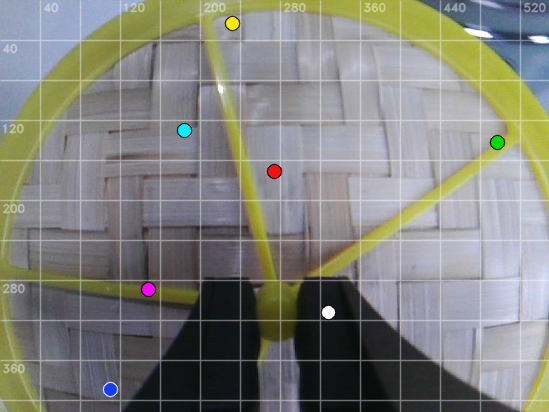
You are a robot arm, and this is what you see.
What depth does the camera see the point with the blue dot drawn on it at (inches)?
4.8
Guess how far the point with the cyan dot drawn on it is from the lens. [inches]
5.0
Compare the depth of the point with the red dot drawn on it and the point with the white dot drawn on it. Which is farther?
point with the red dot drawn on it
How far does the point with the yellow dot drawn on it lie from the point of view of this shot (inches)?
5.3
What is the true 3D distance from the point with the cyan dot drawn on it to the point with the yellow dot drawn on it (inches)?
1.5
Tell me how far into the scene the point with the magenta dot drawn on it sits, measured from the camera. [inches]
4.8
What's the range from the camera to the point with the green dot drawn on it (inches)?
5.4
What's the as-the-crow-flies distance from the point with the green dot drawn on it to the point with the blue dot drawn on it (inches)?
5.5
